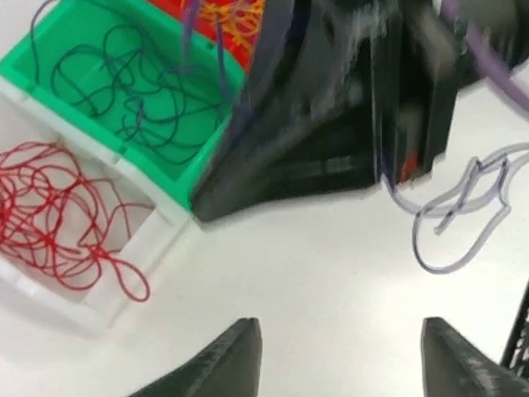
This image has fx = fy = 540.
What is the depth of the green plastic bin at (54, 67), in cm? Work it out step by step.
Real size ≈ 11.9 cm
Edges: (93, 136), (176, 19)
Size in pixels = sqrt((176 - 93)^2 + (136 - 19)^2) = 143 px
Distance from the camera = focal length * real size / size in pixels = 540 * 11.9 / 143 = 44.9 cm
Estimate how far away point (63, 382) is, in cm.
44.5
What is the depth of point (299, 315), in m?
0.48
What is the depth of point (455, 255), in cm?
50.3
